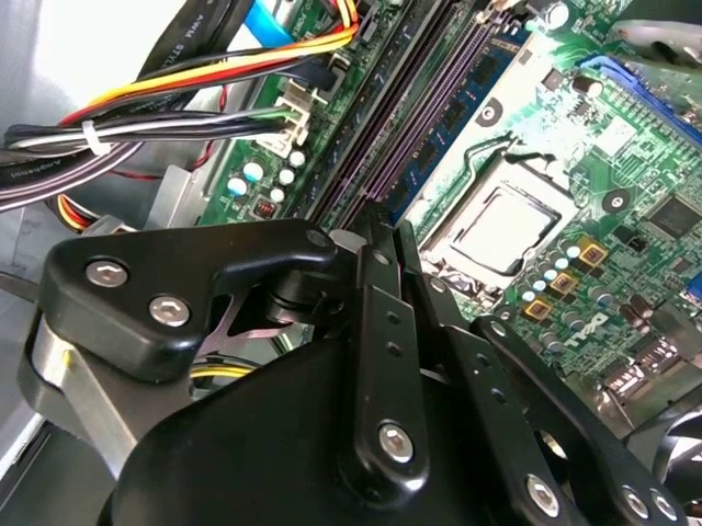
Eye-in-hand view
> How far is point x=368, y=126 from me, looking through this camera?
The depth is 162 millimetres.
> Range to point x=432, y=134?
Roughly 169 millimetres.
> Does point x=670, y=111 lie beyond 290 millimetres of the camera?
No.
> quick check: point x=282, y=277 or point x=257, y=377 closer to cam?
The nearer one is point x=257, y=377.
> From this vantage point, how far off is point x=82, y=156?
Its depth is about 125 millimetres.
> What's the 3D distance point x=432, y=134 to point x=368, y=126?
I'd say 26 millimetres.
